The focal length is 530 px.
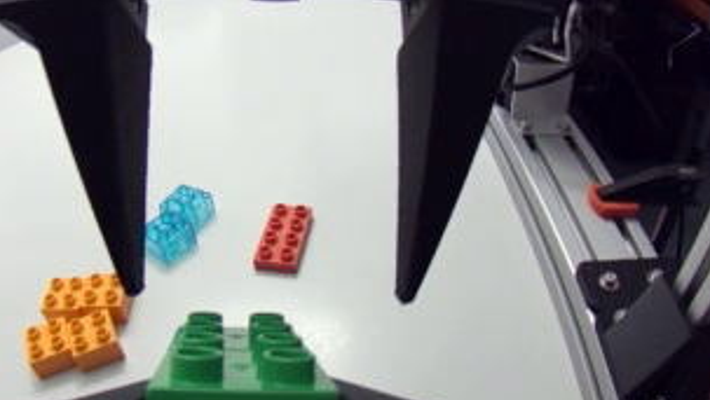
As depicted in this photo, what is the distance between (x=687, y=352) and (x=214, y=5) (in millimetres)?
859

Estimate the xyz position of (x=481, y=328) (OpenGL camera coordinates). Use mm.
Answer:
(85, -82, -337)

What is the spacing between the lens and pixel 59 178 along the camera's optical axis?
47.1cm

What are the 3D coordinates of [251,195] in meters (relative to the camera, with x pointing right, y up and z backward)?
(-0.087, 0.004, -0.444)

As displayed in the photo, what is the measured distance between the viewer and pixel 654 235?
39.8 cm

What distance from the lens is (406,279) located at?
0.456ft

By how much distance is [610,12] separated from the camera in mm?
991

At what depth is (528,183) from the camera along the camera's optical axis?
15.87 inches

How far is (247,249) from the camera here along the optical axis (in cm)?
39.3

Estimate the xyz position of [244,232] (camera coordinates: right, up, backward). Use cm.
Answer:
(-8.5, -2.5, -40.7)

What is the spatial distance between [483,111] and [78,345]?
11.33 inches

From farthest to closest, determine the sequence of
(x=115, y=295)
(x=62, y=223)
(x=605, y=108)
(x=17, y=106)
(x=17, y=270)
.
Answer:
(x=605, y=108) → (x=17, y=106) → (x=62, y=223) → (x=17, y=270) → (x=115, y=295)

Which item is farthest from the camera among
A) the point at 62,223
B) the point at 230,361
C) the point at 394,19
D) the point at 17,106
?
the point at 394,19

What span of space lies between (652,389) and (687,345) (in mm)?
36

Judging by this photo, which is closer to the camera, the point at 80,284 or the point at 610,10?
the point at 80,284

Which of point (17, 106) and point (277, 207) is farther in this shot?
point (17, 106)

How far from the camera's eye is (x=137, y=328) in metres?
0.331

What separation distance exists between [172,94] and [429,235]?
20.99 inches

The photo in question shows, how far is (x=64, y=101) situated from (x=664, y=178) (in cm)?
39.0

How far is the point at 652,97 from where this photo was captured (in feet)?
5.128

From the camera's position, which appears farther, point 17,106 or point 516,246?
point 17,106

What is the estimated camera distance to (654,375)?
23.2 centimetres

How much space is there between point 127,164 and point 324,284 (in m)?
0.253
